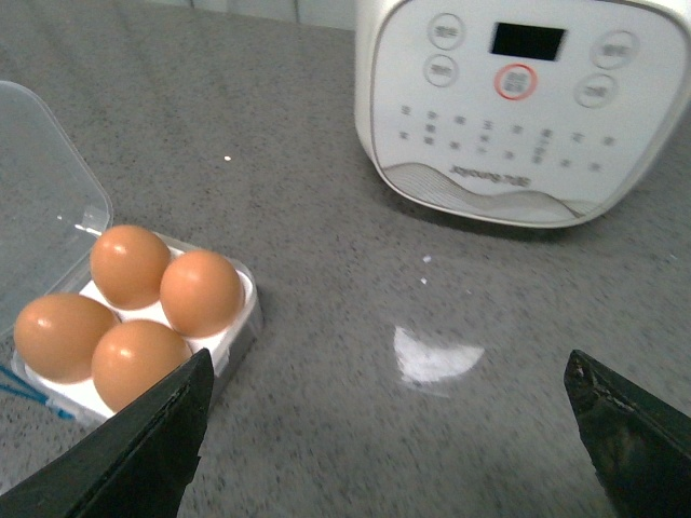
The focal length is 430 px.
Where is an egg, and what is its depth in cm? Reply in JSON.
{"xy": [61, 328], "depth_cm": 20.0}
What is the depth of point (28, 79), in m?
0.49
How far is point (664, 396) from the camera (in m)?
0.22
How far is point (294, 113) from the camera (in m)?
0.41
